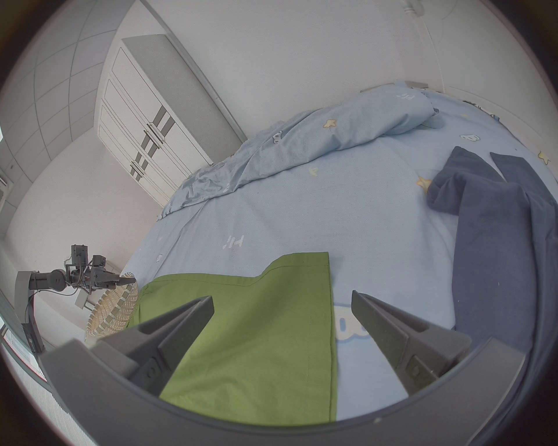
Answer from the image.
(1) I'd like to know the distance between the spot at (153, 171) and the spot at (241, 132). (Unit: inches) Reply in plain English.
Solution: The distance from the spot at (153, 171) to the spot at (241, 132) is 44.3 in.
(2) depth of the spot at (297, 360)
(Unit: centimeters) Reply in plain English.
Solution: Looking through the camera, the spot at (297, 360) is about 10.6 cm away.
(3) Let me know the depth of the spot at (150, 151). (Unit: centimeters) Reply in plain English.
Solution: The camera sees the spot at (150, 151) at a depth of 116.3 cm.
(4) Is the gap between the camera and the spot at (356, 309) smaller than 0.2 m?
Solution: Yep
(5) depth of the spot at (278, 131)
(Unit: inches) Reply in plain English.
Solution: The distance from the camera to the spot at (278, 131) is 18.0 in.
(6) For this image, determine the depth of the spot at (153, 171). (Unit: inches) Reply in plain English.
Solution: From where the picture was taken, the spot at (153, 171) is about 54.7 in away.
